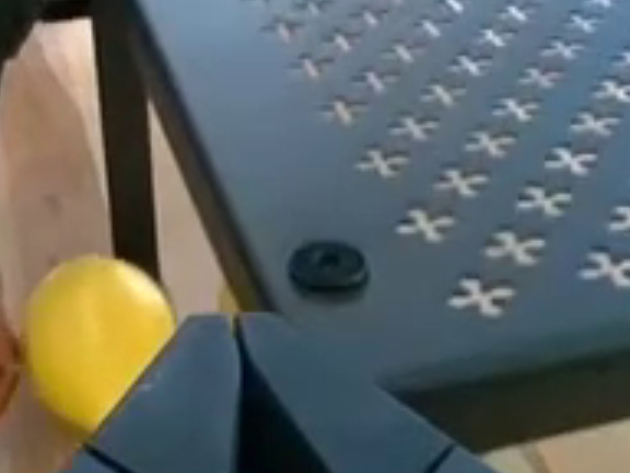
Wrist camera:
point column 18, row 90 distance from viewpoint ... 489 mm.
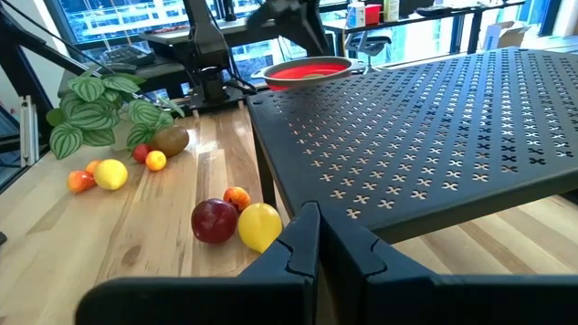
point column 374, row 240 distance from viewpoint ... 74 mm.
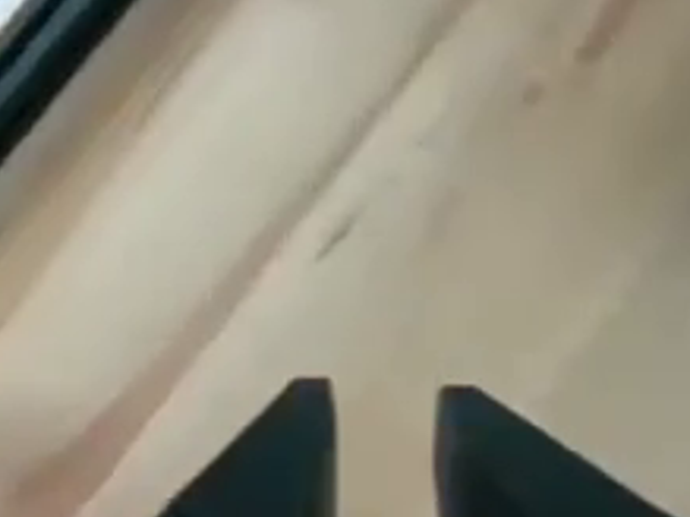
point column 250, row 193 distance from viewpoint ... 322 mm.
